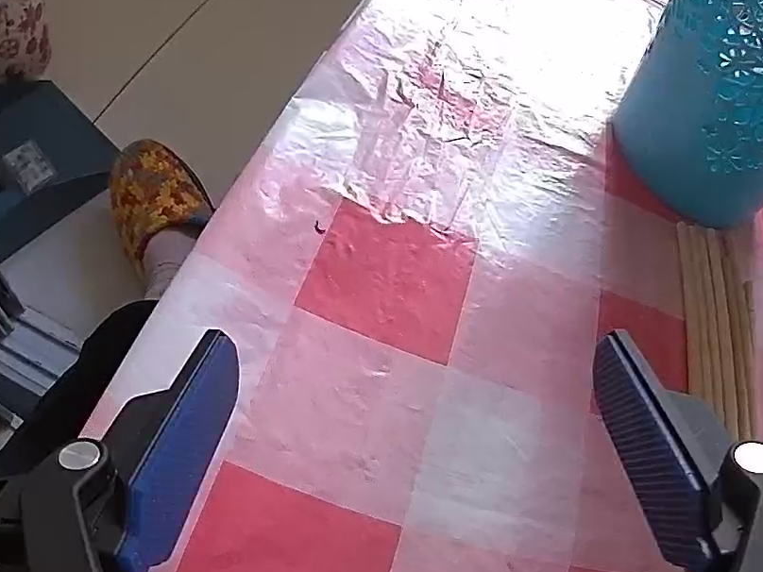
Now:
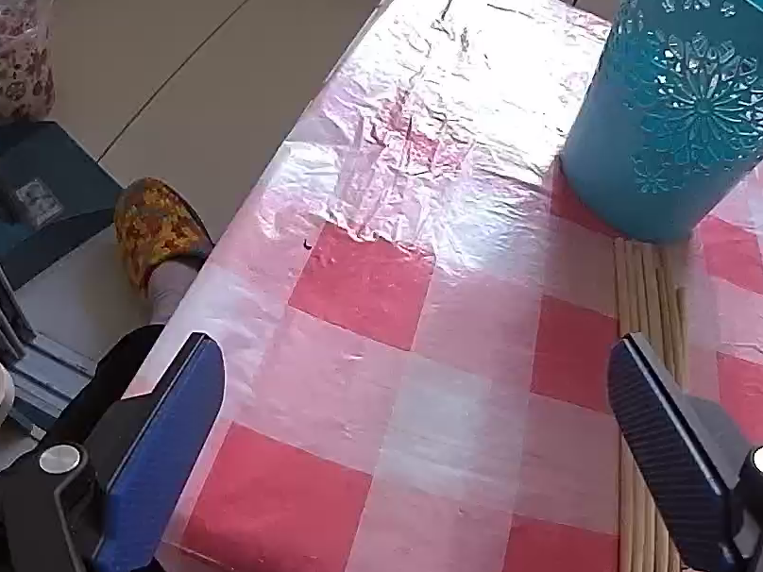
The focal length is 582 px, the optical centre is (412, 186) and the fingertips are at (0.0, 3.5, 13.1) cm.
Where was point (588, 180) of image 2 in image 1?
[648, 154]
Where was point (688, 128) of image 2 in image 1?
out of view
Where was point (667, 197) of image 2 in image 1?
[739, 177]
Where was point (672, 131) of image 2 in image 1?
[755, 101]
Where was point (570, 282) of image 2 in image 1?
[629, 275]
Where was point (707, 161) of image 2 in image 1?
out of view
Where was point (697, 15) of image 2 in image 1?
out of view
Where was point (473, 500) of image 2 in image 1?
[523, 552]
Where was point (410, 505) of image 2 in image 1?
[447, 562]
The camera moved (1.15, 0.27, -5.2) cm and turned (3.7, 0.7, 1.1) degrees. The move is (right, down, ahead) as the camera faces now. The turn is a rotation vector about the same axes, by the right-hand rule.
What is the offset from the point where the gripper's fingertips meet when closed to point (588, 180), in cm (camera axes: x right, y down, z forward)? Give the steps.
Match in image 1: (648, 154)
Lens distortion: too large to triangulate
Estimated depth ~ 32.7 cm
Right of the camera ~ 10.2 cm
Down from the camera ~ -0.3 cm
Offset = (right, down, depth) - fingertips = (10.2, -0.3, 32.7) - (0.0, 3.5, 13.1) = (10.2, -3.8, 19.6) cm
Would closing now pinch that exact spot? no
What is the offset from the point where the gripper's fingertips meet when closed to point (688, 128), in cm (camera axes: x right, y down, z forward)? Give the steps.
Match in image 1: out of view, so can't triangulate
Estimated depth ~ 26.5 cm
Right of the camera ~ 13.7 cm
Down from the camera ~ -2.9 cm
Offset = (right, down, depth) - fingertips = (13.7, -2.9, 26.5) - (0.0, 3.5, 13.1) = (13.7, -6.4, 13.4) cm
Would closing now pinch that exact spot? no
